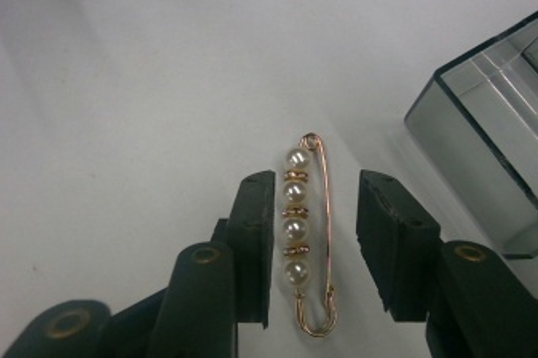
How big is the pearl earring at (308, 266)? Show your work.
Physical size ≈ 7.6 cm
Edges: (301, 138), (312, 335)
Size in the image = sqrt((312 - 301)^2 + (335 - 138)^2) = 197 px
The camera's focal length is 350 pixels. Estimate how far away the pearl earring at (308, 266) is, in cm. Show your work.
Distance from the camera = focal length * physical size / size in the image = 350 * 7.6 / 197 = 13.5 cm
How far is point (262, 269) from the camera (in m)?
0.07
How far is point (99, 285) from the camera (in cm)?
13.3
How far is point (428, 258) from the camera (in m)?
0.07
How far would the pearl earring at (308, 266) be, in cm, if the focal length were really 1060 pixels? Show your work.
Distance from the camera = focal length * physical size / size in the image = 1060 * 7.6 / 197 = 40.9 cm
